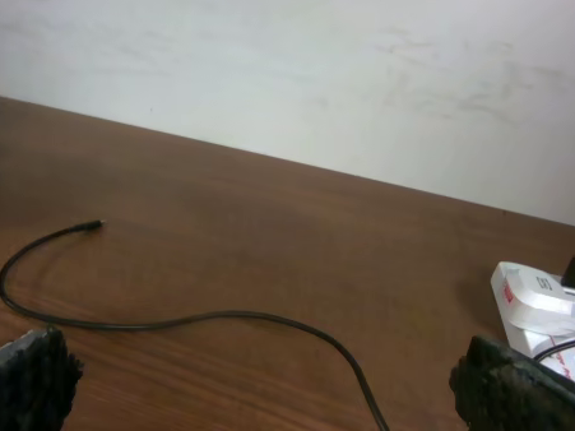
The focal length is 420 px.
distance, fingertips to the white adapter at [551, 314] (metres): 0.321
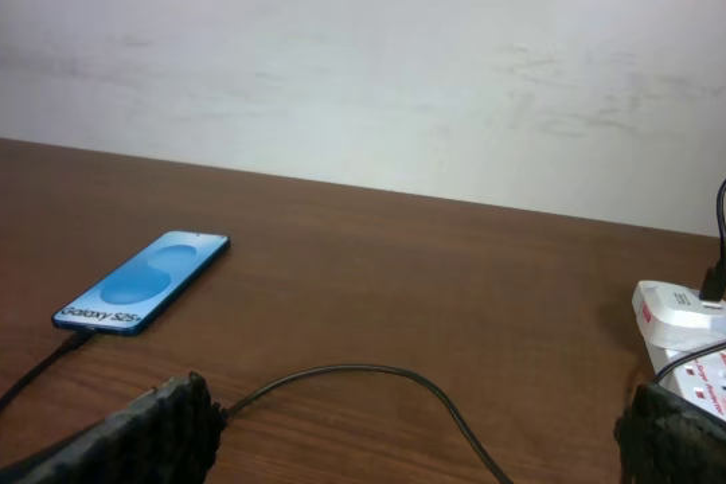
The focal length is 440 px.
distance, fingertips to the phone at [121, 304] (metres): 0.372
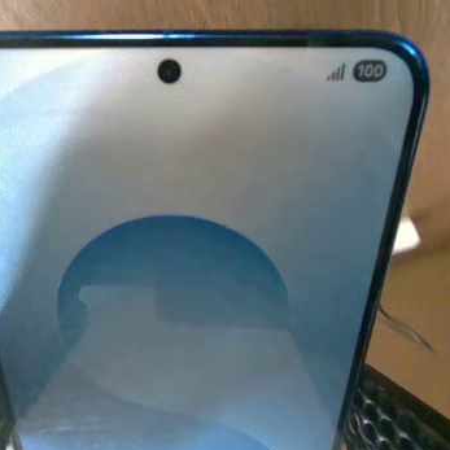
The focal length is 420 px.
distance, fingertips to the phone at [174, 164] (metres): 0.053
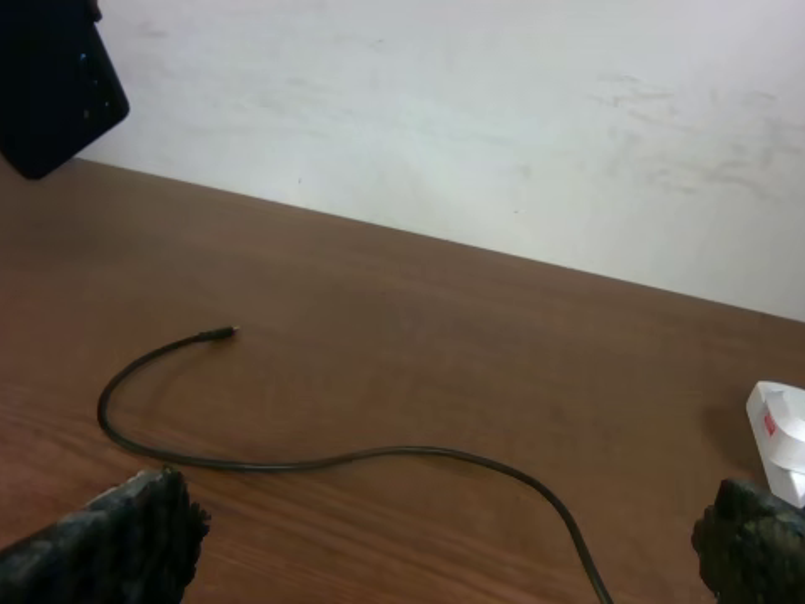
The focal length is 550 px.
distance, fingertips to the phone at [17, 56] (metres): 0.313
